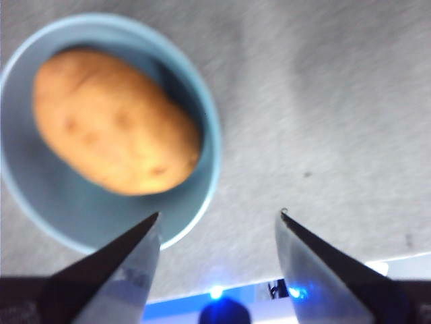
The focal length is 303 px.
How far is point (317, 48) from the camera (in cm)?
18.0
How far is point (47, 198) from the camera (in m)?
0.177
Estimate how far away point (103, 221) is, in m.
0.187
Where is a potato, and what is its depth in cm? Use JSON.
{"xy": [115, 122], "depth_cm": 14.6}
